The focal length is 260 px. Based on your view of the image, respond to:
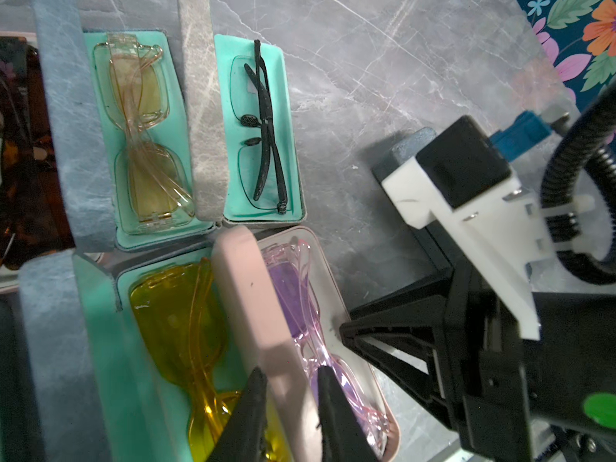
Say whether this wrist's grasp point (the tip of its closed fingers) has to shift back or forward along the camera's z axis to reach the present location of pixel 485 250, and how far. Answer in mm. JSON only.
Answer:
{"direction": "forward", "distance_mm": 23}

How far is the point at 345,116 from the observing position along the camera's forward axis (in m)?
0.27

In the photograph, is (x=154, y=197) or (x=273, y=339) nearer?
(x=273, y=339)

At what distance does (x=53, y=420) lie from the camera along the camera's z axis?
8.0cm

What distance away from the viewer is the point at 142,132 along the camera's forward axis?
0.602 feet

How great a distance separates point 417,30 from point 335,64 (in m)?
0.16

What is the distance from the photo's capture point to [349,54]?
0.29m

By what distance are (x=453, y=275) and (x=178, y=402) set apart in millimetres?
176

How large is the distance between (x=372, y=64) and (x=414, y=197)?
0.24m

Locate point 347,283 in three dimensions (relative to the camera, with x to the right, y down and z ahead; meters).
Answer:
(0.032, 0.041, 0.217)

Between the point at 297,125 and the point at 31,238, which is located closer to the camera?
the point at 31,238

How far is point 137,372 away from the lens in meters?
0.14

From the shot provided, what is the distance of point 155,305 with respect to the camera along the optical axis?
0.503ft

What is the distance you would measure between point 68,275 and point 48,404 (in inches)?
1.56

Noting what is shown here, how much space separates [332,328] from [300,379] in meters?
0.10

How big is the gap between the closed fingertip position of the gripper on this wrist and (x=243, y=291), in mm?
37

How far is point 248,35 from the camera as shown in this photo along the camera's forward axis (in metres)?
0.25

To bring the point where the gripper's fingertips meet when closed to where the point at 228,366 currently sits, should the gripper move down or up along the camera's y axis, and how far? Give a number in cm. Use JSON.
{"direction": "down", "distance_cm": 3.2}

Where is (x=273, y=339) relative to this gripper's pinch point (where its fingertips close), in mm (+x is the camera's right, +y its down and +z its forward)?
(-10, -10, 9)

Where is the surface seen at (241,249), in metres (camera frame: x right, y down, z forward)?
(-0.028, 0.007, 0.109)

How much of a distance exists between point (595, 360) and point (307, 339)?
0.14 meters

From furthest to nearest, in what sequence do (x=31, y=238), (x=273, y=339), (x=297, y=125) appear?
(x=297, y=125) → (x=31, y=238) → (x=273, y=339)

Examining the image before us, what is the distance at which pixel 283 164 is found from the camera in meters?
0.22

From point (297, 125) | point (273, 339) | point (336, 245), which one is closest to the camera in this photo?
point (273, 339)

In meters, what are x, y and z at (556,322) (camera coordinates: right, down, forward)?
(0.107, 0.037, 0.115)

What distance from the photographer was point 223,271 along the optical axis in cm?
11.5

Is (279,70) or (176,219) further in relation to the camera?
(279,70)
